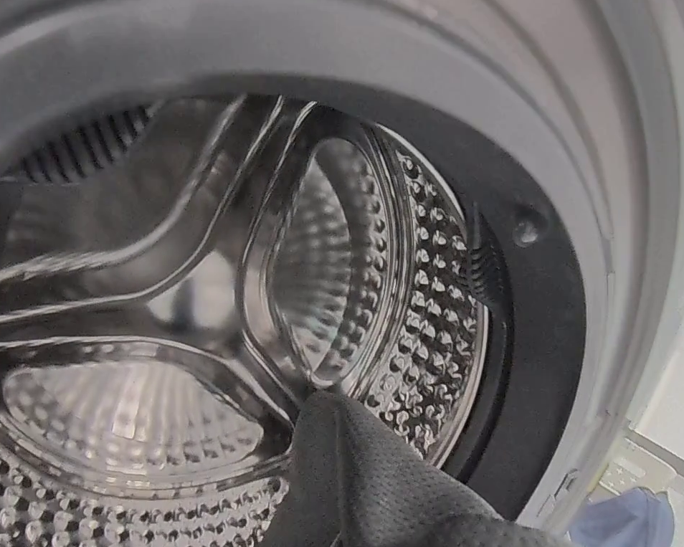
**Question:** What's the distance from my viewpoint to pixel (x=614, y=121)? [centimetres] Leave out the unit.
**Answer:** 12.1

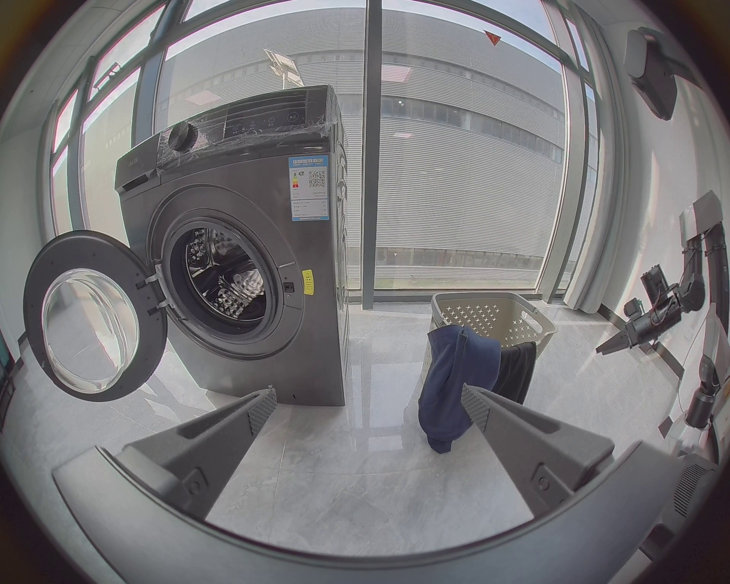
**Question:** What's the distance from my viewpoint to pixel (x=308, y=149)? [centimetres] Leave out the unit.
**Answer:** 27.2

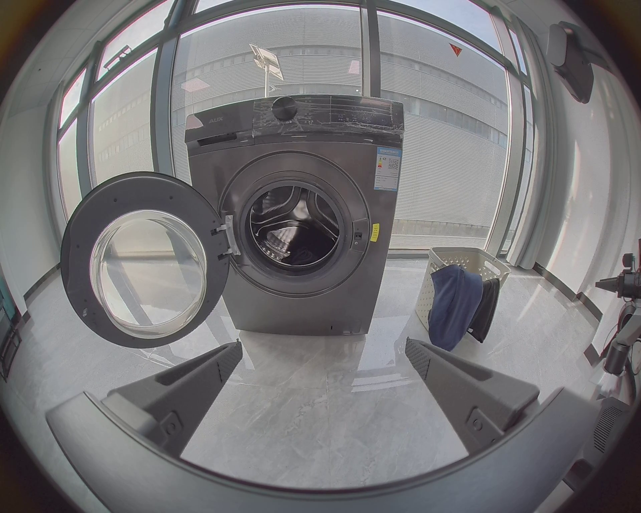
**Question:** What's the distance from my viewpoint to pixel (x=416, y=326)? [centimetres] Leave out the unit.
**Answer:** 74.3

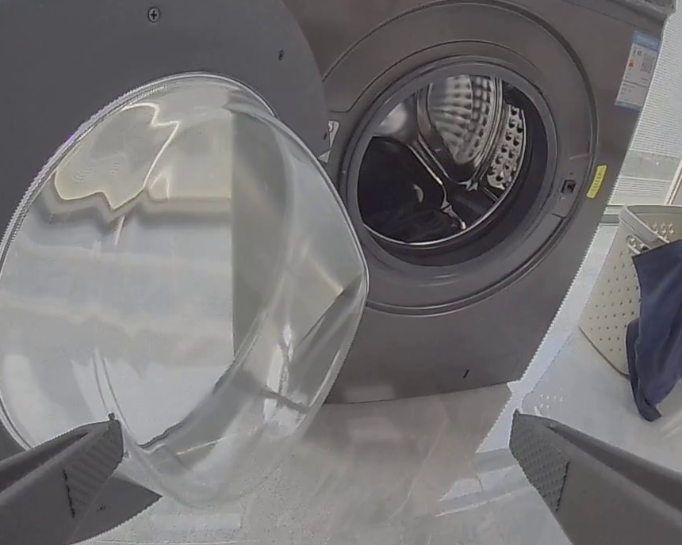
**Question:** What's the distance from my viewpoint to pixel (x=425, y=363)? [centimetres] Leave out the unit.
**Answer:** 73.7

